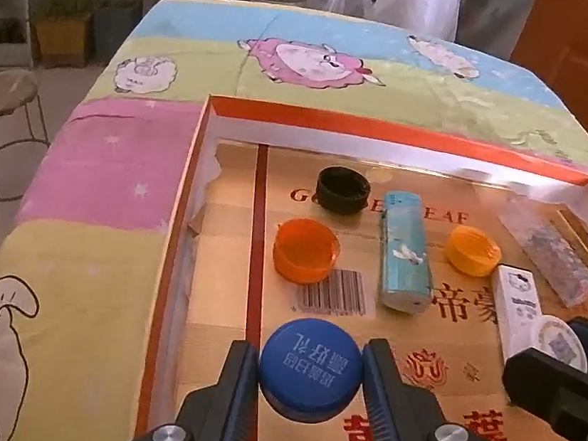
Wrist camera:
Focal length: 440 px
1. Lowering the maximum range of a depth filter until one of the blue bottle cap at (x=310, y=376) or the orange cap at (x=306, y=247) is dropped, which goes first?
The orange cap
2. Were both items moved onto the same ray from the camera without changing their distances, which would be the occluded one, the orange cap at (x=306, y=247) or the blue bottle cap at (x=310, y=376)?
The orange cap
